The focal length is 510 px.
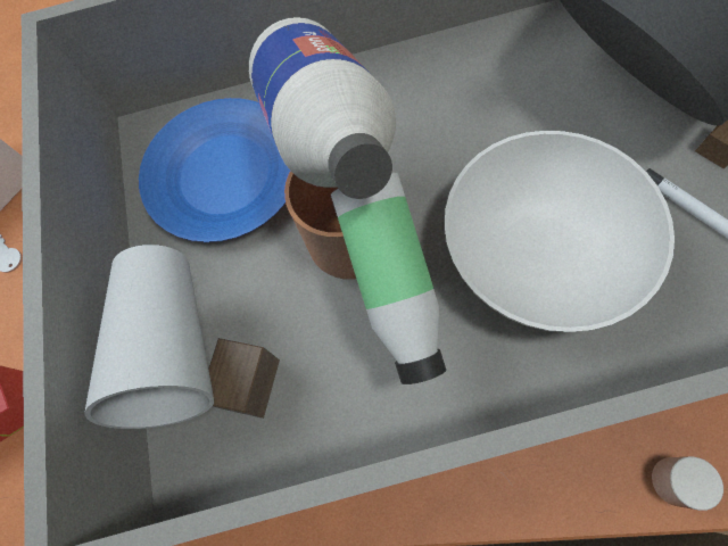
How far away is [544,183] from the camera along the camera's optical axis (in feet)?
1.374

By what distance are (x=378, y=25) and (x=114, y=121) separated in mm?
270

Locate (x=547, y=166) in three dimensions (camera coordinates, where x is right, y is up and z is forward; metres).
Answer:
(0.149, 0.086, 0.411)

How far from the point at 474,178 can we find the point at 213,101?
0.843 ft

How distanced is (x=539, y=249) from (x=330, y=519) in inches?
10.28

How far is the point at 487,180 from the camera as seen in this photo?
0.409 metres

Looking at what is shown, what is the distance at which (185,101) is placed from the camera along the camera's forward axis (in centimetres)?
50.3

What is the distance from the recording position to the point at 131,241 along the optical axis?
453 millimetres

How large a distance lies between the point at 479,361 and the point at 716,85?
0.242 m

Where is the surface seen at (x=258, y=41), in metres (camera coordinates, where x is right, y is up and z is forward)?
(-0.072, 0.157, 0.346)

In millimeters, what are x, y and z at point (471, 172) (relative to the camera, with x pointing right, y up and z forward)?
(83, 78, 392)

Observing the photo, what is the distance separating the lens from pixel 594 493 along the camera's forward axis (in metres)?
0.354

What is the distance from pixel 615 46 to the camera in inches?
16.35

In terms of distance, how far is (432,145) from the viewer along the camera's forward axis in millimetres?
461

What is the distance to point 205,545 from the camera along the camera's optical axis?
0.364 m

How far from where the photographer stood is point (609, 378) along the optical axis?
1.236 feet

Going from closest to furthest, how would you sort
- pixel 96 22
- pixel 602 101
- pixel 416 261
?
1. pixel 416 261
2. pixel 96 22
3. pixel 602 101

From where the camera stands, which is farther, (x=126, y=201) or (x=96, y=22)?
(x=126, y=201)

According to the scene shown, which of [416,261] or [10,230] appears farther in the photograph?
[10,230]

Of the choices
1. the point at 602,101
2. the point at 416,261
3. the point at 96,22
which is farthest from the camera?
the point at 602,101

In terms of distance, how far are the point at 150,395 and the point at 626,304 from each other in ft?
1.101

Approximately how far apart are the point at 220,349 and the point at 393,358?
0.427ft
